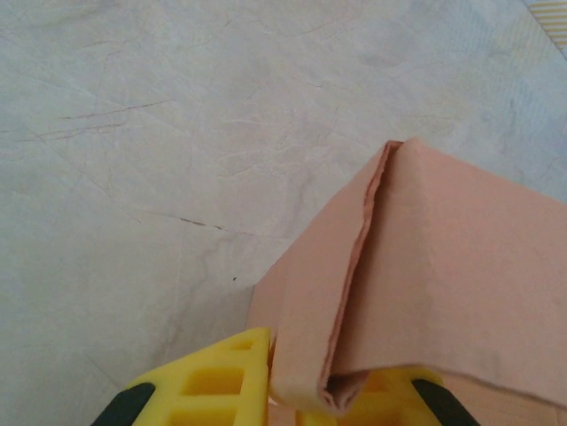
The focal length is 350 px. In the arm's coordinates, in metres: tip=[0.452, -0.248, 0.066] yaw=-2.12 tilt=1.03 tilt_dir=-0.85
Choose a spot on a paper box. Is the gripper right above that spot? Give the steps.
Paper box: pixel (443, 267)
Going straight down, the gripper lands at: (281, 346)
Offset right in the picture: about -0.006 m (measured in the arm's xy plane; from this camera angle, the point appears right of the landing spot)
Offset up in the picture: about 0.001 m
Picture right, in the arm's axes = (cos(yaw), sin(yaw)) = (cos(-2.12), sin(-2.12)) = (-0.522, -0.853)
Picture up, in the arm's axes = (-sin(yaw), cos(yaw)) = (0.853, -0.522)
Move = offset right * picture right + offset up * picture up = -0.006 * (-0.522, -0.853) + 0.001 * (0.853, -0.522) = (0.004, 0.005) m
New position = tip + move = (0.452, -0.248) + (0.004, 0.005) = (0.456, -0.243) m
Distance to move = sqrt(0.004^2 + 0.005^2) = 0.006 m
Lined up (within 0.02 m)? 0.006 < 0.02, so yes
